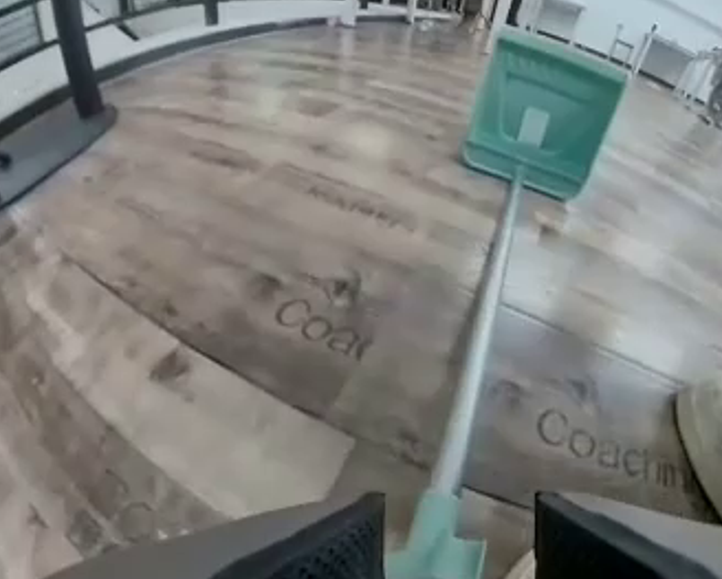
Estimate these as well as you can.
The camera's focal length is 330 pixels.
[request] what is distance of the pan @ x=542, y=115 to the camera
[reply] 50.1 centimetres
[request] Where along the depth axis is the spot at pixel x=177, y=157, counting from the camera?
[reply] 56.8 centimetres
[request] I'd like to know how much farther the spot at pixel x=716, y=208 is than the spot at pixel x=679, y=258 from where the camera is.
[reply] 18.7 centimetres
[request] How far are the spot at pixel x=573, y=410 and the pan @ x=542, y=115 from each other?
[reply] 51.3 centimetres
[request] Say which is nearer to the lens: the spot at pixel x=522, y=141 or the spot at pixel x=593, y=434.
[reply] the spot at pixel x=593, y=434
[request] does the camera sit more than 33 centimetres from the spot at pixel x=573, y=410
Write 1 for yes and 0 for no.
[reply] 0
[request] Find the distance between the spot at pixel x=718, y=520 and the camera.
[reply] 14.1 centimetres
